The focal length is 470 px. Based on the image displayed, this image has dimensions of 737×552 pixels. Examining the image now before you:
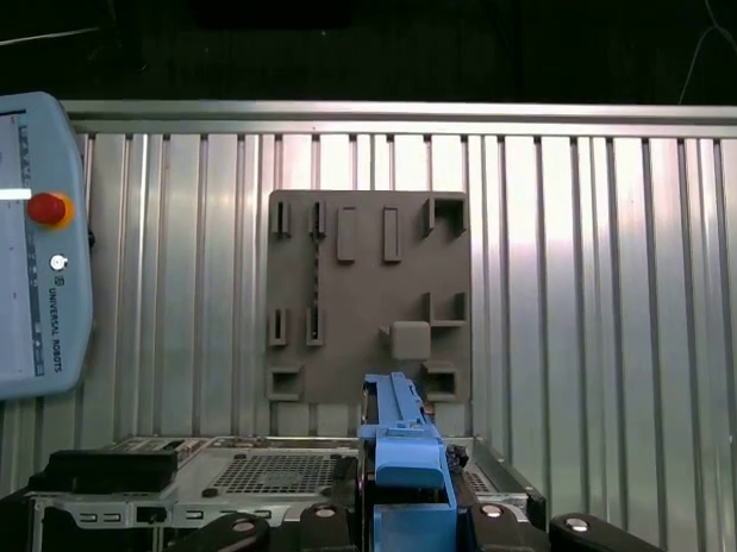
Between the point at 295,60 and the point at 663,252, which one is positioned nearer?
the point at 663,252

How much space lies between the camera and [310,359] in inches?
18.58

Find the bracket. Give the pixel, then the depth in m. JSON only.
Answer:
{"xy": [407, 449], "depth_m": 0.129}

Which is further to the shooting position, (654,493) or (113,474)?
(654,493)

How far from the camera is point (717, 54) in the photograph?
1369 millimetres

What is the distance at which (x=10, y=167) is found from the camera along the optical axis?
1.490ft

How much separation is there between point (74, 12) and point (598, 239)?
1454 millimetres

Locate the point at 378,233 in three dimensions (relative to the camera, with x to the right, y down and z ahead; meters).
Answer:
(0.010, -0.043, 0.483)

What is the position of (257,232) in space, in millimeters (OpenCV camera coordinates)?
(-115, -45, 491)

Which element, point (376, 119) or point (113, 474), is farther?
point (376, 119)

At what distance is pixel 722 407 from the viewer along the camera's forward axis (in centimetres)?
48.5

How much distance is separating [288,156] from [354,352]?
217mm

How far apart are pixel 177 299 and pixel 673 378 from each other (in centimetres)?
52.3

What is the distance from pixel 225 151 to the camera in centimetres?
49.9

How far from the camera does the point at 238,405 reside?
18.69 inches

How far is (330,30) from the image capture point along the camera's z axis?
4.380ft

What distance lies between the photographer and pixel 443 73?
1.331 meters

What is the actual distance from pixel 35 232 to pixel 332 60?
1.070 metres
